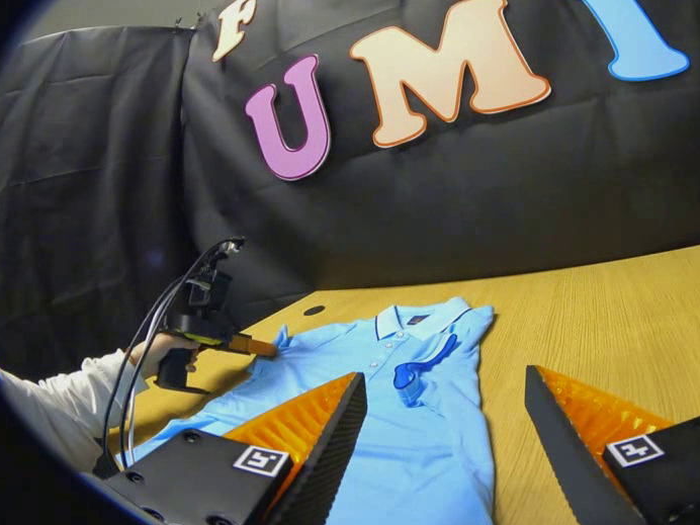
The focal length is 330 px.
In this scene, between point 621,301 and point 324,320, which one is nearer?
point 621,301

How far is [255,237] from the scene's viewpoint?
0.91m

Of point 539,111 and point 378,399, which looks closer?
point 378,399

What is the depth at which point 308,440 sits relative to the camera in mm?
96

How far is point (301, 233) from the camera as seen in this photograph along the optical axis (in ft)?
2.66

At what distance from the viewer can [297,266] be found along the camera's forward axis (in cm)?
86.7

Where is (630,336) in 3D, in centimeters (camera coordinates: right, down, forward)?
(29.3, 10.4, 24.4)

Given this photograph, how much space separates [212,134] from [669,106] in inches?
44.72

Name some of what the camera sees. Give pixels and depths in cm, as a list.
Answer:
- light blue polo shirt [413, 439]: 25.6 cm
- black cloth wall [504, 186]: 50.8 cm
- yellow wooden table [686, 348]: 17.5 cm

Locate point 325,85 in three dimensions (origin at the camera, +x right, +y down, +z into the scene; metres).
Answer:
(-0.084, -0.443, 0.632)

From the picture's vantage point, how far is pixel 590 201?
0.43 meters

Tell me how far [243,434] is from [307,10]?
36.97 inches

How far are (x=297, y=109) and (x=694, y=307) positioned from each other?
2.802 ft

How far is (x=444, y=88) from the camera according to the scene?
499 millimetres

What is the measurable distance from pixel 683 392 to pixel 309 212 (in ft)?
2.56

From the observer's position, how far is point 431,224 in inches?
24.35

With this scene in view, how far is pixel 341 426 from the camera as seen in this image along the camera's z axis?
0.11m

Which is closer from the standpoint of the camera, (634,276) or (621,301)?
(621,301)
